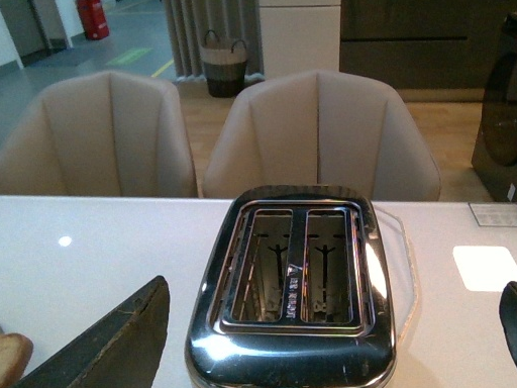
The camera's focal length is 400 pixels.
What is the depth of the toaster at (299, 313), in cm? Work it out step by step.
Physical size ≈ 14.9 cm
Edges: (193, 313), (392, 313)
Size in pixels = 392 − 193 = 199 px
Depth = focal length × physical size / size in pixels = 400 × 14.9 / 199 = 29.9 cm
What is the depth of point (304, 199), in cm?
41.8
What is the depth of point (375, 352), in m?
0.269
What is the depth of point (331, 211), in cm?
41.0
